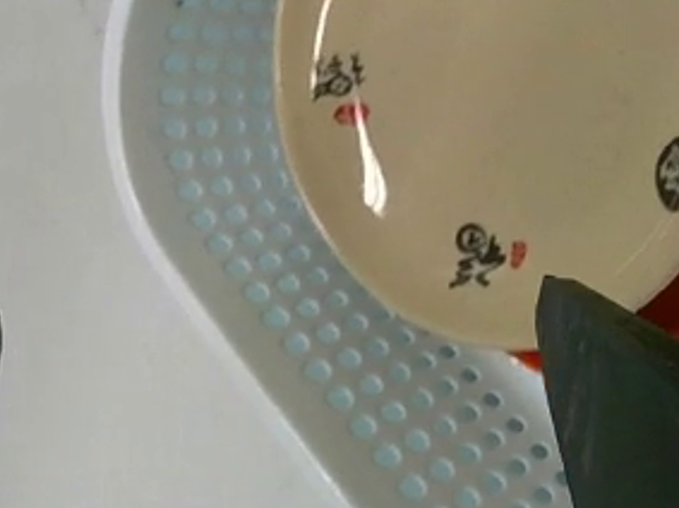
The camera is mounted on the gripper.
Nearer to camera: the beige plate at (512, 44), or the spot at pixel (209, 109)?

The beige plate at (512, 44)

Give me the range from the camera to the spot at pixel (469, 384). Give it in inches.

12.5 inches

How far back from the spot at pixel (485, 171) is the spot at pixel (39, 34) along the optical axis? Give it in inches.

9.9 inches

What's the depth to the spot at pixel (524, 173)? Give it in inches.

10.1 inches

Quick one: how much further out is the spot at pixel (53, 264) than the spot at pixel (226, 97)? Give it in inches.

7.7 inches

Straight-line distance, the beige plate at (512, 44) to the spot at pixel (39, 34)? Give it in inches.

13.6 inches

